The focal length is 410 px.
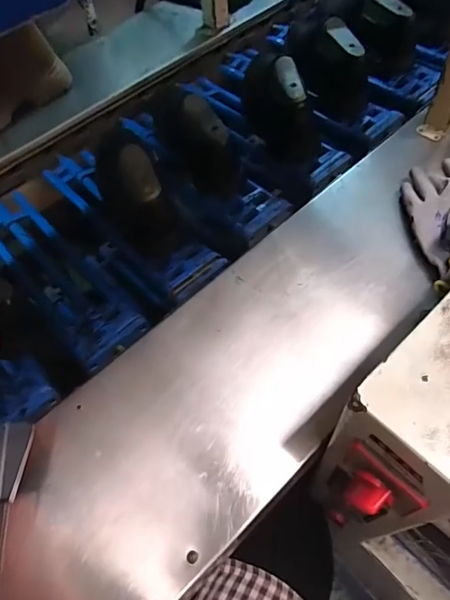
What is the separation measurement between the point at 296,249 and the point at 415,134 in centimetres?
28.9

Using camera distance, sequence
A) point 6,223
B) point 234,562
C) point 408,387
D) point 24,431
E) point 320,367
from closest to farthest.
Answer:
point 408,387
point 24,431
point 320,367
point 234,562
point 6,223

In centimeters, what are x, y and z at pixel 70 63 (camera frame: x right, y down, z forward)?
(-31.5, -48.1, 84.5)

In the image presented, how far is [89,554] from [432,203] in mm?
547

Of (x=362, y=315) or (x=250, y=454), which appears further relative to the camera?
(x=362, y=315)

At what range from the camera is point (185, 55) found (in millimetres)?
825

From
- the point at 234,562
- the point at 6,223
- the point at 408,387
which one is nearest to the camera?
the point at 408,387

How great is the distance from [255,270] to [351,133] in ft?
1.122

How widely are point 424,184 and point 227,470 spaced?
432 millimetres

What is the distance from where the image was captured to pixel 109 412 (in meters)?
0.448

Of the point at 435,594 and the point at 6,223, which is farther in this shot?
the point at 6,223

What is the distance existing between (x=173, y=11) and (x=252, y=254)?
2.416 ft

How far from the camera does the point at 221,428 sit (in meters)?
0.424

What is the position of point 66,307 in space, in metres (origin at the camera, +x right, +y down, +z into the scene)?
(-0.212, 0.010, 0.550)

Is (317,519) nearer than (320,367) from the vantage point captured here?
No

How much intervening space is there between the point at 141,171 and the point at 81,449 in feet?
1.125

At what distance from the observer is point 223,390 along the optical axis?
1.456 feet

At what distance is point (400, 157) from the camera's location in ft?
1.999

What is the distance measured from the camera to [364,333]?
45.1cm

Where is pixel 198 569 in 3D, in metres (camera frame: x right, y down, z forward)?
(-0.024, 0.242, 0.365)

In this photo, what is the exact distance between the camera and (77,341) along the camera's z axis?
0.529m

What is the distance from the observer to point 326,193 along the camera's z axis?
590 mm

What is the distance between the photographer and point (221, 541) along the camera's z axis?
374mm
